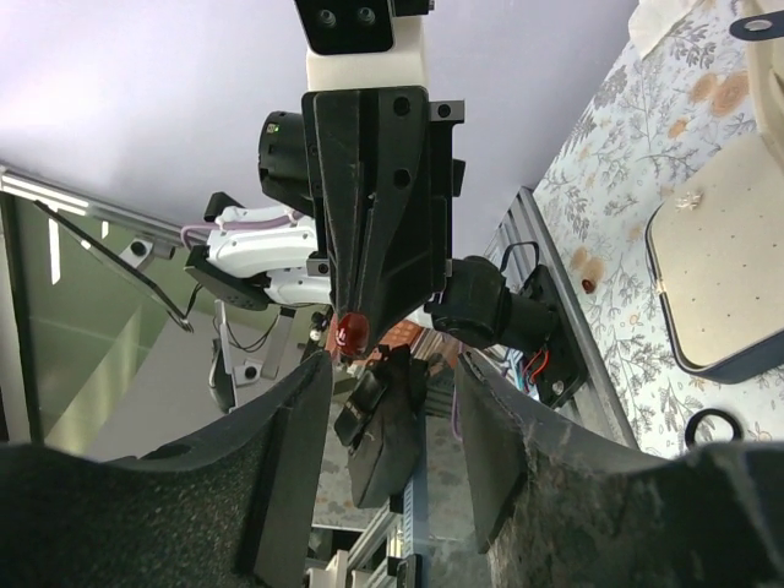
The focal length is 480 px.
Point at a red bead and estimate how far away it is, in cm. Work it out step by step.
Pixel: (352, 333)
Opposite edges: (350, 355), (354, 313)
Apparent size = √((354 − 350)² + (355 − 313)²) = 42 px
True size ≈ 1.6 cm
Depth = focal length × true size ÷ apparent size = 480 × 1.6 ÷ 42 = 18.3 cm
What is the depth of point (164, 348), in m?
2.601
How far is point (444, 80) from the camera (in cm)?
68.7
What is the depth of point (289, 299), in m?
0.560
